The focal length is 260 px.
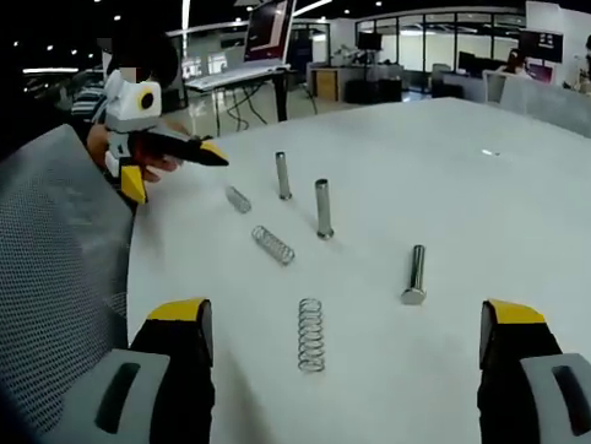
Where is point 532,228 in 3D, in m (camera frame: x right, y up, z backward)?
(0.256, -0.016, -0.197)

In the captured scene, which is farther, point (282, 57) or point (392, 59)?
point (392, 59)

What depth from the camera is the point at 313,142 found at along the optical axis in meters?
0.497

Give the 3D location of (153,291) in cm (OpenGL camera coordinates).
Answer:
(-13.4, -6.7, -21.3)

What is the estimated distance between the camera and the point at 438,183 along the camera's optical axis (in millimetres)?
307

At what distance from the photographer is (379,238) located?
0.773 feet

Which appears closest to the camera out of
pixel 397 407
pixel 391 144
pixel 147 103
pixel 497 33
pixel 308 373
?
pixel 397 407

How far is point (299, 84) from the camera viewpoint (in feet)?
16.110

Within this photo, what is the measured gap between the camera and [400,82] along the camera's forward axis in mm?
4193

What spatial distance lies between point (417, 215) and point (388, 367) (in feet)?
0.570

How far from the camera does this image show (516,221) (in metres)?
0.214

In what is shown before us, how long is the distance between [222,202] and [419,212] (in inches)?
9.55

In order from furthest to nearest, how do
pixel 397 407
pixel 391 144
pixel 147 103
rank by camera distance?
pixel 391 144 → pixel 147 103 → pixel 397 407

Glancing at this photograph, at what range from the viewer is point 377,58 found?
15.120 ft

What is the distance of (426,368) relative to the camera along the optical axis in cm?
12.6

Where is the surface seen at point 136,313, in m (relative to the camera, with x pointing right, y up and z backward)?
(-0.145, -0.084, -0.192)

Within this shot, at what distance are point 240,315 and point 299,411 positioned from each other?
0.085m

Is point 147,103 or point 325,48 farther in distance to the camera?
point 325,48

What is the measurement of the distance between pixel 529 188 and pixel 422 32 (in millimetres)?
5871

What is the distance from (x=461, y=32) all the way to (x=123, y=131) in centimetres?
588.4

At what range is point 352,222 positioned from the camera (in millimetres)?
263

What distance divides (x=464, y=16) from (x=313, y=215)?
231.30 inches

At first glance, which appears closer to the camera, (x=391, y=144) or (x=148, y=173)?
(x=148, y=173)
